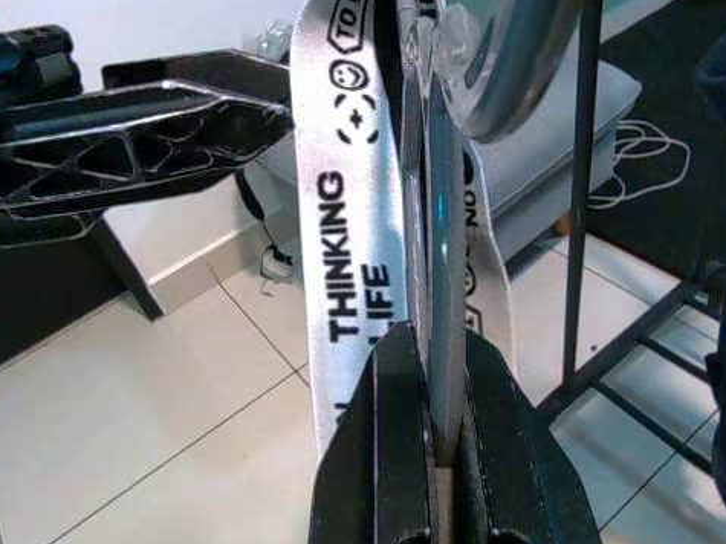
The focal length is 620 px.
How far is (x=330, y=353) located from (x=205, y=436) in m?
1.001

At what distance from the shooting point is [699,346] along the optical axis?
37.89 inches

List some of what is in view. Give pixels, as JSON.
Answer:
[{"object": "white band printed THINKING LIFE", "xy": [355, 220]}]

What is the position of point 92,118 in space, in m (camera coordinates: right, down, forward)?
(-0.062, -0.035, 0.141)

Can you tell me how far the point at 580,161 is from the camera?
25.67 inches

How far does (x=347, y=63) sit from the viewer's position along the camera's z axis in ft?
0.464

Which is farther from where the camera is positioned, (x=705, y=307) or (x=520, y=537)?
(x=705, y=307)

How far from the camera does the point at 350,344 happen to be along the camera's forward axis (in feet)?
0.418

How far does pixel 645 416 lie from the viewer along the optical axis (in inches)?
33.21

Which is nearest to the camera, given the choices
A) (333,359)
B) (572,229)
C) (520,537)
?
(520,537)

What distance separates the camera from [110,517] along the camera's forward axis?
0.996 meters

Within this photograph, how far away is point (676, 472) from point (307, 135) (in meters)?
0.929

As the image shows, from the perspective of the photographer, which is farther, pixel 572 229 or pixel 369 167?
pixel 572 229

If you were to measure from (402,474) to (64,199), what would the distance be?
0.393 feet

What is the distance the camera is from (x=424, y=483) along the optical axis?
67mm

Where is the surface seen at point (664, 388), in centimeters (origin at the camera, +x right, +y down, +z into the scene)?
(46.3, 17.9, 93.8)

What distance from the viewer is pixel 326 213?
13.4 cm

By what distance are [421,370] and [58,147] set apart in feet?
0.355
